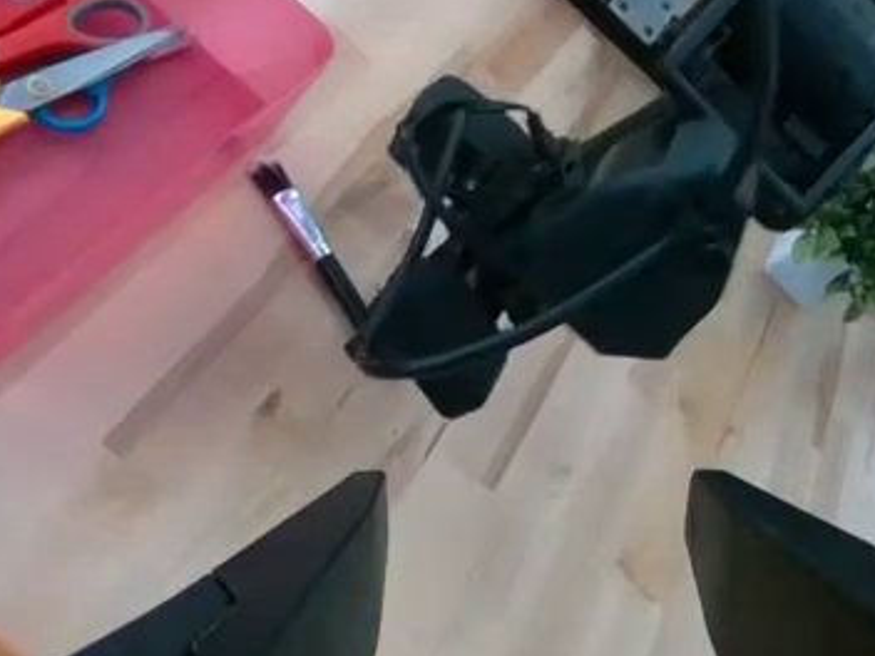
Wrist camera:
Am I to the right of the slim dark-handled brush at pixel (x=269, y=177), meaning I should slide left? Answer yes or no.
Yes
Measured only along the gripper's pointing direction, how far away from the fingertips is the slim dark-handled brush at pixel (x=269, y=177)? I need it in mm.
367 millimetres.
